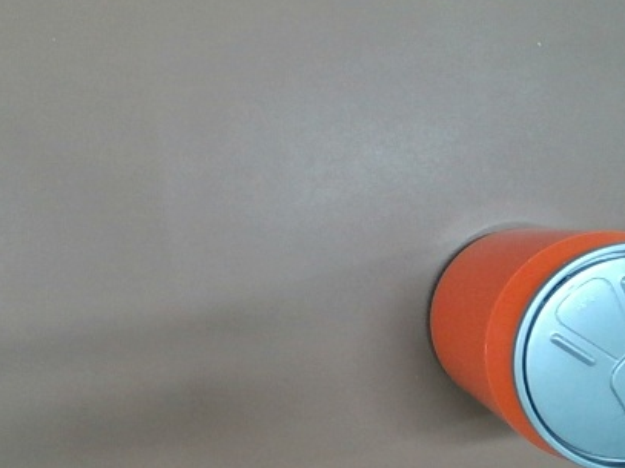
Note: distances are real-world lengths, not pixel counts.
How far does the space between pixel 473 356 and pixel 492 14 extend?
0.349 m

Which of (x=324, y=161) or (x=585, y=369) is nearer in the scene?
(x=585, y=369)

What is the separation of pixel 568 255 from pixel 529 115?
24.0cm

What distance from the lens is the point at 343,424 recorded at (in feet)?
2.058

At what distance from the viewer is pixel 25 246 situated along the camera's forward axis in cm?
60.5

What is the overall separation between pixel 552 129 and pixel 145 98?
0.415 metres

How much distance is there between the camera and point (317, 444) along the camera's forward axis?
0.626 meters

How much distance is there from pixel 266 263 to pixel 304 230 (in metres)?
0.052

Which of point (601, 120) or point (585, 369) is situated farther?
point (601, 120)

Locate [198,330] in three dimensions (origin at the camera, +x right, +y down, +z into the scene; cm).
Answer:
(-12.1, 10.3, 61.7)

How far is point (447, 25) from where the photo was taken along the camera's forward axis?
62.5 cm

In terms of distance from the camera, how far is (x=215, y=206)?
616 millimetres

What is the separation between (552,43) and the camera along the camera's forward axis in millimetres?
631

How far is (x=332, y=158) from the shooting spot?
622 millimetres

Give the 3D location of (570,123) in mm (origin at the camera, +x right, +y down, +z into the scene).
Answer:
(259, -110, 633)

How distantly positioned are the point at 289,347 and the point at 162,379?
0.463ft

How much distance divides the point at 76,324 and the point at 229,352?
0.167 meters

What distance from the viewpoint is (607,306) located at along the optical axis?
1.399ft

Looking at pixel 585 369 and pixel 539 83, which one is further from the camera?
pixel 539 83

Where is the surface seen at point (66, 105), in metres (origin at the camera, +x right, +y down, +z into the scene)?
(-0.255, -0.134, 0.605)

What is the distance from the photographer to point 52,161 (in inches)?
23.83
